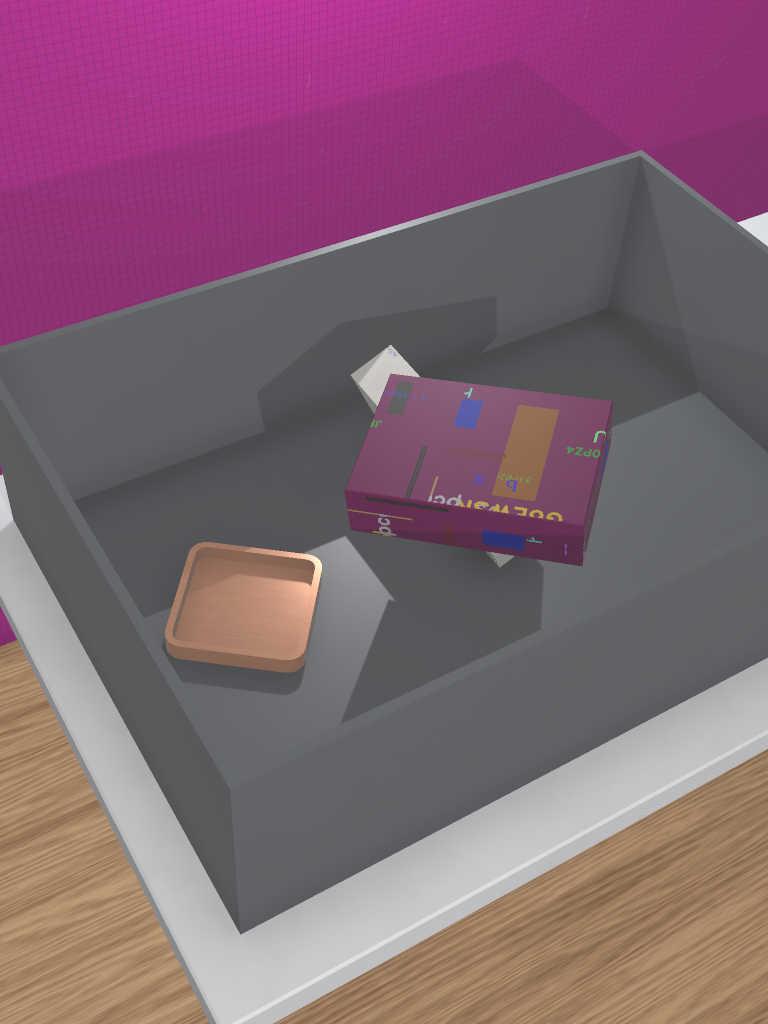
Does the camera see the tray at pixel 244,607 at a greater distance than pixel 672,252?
no
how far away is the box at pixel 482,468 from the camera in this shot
889 mm
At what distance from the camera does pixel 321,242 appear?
1524 mm
